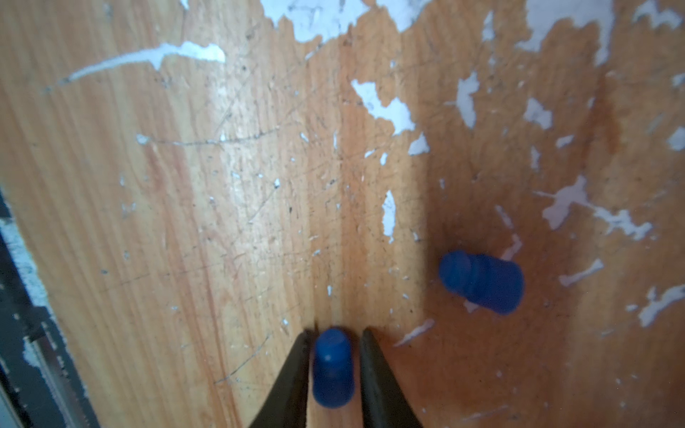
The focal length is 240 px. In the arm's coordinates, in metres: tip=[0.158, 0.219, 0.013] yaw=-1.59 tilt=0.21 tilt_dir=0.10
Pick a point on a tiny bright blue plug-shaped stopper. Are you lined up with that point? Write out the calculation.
Tiny bright blue plug-shaped stopper: pixel (334, 371)
Spot straight below the gripper: (336, 345)
Gap right in the image ≈ -0.001 m
Gap up in the image ≈ 0.000 m
Image right, in the arm's axes = (cos(yaw), sin(yaw)) = (cos(-1.59), sin(-1.59)) = (-0.019, -1.000)
Image up, in the arm's axes = (-sin(yaw), cos(yaw)) = (1.000, -0.019)
Move = gap right * image right + gap up * image up = -0.001 * (-0.019, -1.000) + 0.000 * (1.000, -0.019) = (0.000, 0.001) m
Target = tip + move = (0.158, 0.219) + (0.000, 0.001) = (0.158, 0.220) m
Length of the move = sqrt(0.000^2 + 0.001^2) = 0.001 m
Lined up (within 0.02 m)? 0.001 < 0.02, so yes
